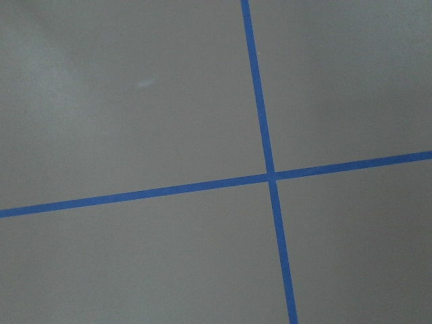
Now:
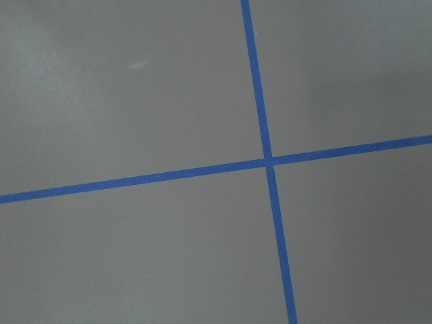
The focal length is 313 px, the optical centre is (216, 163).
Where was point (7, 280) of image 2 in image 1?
[15, 292]
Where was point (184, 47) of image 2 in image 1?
[189, 66]
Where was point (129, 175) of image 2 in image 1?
[136, 189]
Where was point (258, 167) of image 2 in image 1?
[261, 181]
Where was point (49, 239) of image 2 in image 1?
[56, 252]
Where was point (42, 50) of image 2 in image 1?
[53, 69]
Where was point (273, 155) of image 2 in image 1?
[276, 170]
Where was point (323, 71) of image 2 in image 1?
[323, 89]
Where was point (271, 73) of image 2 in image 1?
[273, 91]
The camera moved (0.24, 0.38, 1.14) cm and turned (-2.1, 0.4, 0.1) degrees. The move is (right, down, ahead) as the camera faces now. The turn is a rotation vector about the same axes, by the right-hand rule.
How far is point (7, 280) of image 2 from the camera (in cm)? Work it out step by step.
Same point in image 1: (15, 292)
Lens distortion: small
With the camera's turn undone = (15, 292) rotated by (2.1, -0.4, -0.1) degrees = (15, 280)
Parallax in x = 15 - 7 = 8 px, too small to triangulate
Depth by eye: about 39.6 cm
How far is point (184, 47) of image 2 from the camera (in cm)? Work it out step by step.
Same point in image 1: (189, 66)
Lens distortion: small
With the camera's turn undone = (189, 66) rotated by (2.1, -0.4, -0.1) degrees = (186, 53)
Parallax in y = 53 - 47 = 6 px, too small to triangulate
Depth by eye: about 39.7 cm
